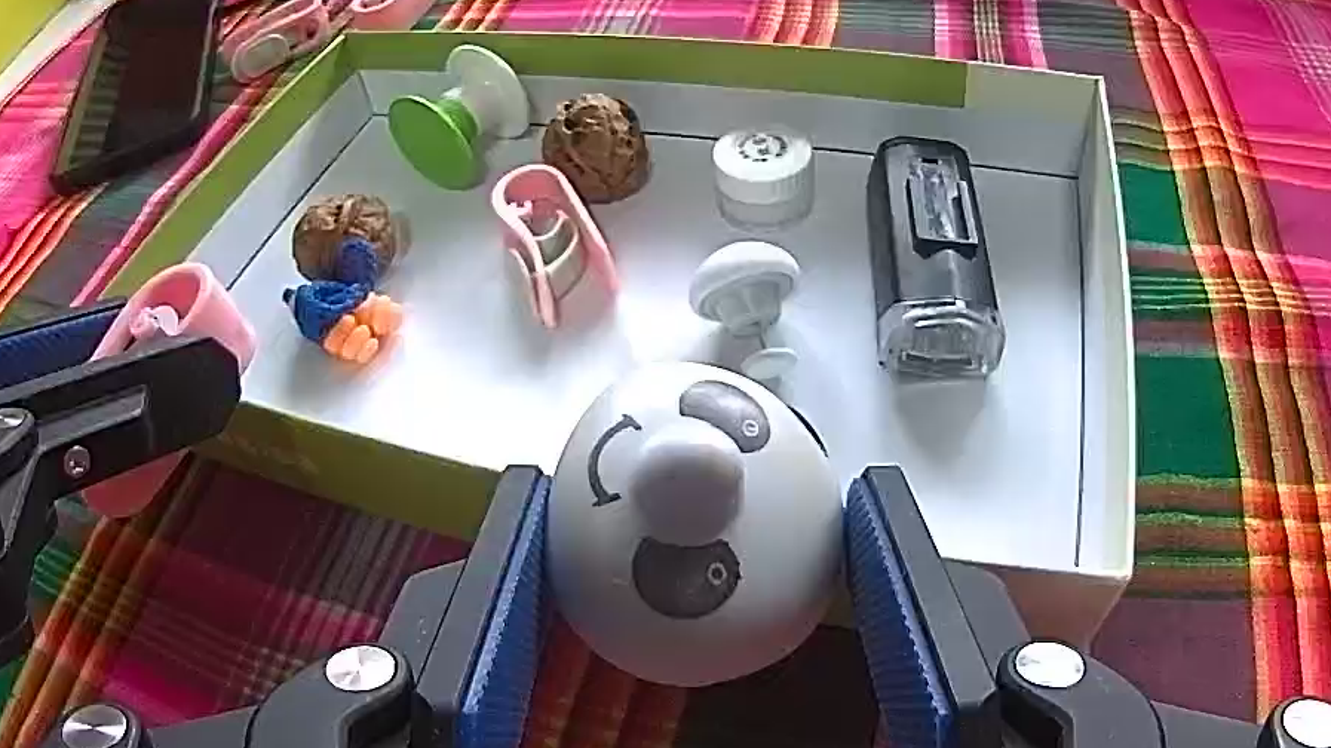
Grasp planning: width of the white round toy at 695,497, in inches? 1.5 in.
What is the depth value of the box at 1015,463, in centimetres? 18.5 cm.
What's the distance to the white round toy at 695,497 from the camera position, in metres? 0.106 m.
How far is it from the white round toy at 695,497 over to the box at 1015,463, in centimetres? 10.6 cm.
